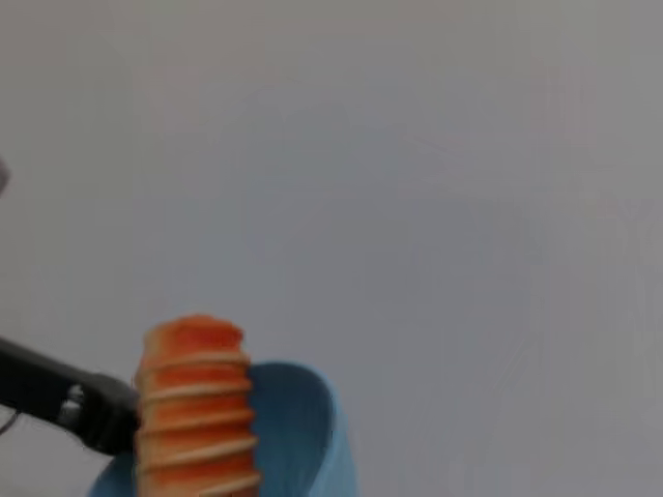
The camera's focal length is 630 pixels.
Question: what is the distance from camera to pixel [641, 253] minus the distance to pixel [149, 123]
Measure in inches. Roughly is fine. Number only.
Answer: -8

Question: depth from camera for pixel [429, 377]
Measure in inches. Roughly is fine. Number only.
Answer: 18

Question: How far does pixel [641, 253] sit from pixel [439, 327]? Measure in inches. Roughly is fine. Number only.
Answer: 5

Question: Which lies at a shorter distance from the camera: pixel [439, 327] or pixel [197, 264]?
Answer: pixel [439, 327]

